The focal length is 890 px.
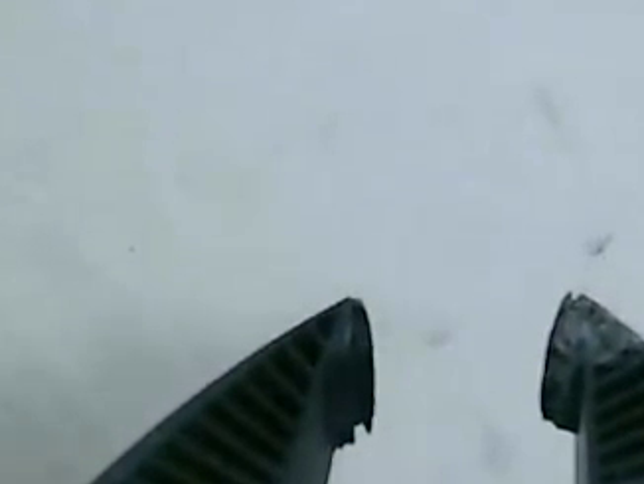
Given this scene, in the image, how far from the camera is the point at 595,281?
18.9 cm

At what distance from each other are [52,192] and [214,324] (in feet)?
0.127

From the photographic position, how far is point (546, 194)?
19.2 cm

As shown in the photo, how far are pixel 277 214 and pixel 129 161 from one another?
3.0 cm

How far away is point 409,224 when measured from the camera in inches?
7.30

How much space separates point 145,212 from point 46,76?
0.106 feet

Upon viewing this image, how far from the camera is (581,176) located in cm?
19.4

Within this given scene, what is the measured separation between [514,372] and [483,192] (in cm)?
3.9

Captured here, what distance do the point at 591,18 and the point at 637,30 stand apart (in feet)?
0.039

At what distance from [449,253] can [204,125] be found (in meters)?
0.056

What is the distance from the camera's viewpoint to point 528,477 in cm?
17.8

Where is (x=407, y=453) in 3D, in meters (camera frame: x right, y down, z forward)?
(0.017, 0.042, 0.175)

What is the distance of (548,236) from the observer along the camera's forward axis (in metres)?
0.190

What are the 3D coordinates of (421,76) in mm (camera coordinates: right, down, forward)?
(22, -36, 193)

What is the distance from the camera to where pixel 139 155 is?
0.180 meters

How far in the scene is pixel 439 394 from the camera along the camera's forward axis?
17.9 cm

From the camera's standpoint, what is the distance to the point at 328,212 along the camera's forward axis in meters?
0.183

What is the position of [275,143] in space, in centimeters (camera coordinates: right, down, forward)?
(-0.9, -2.0, 18.5)
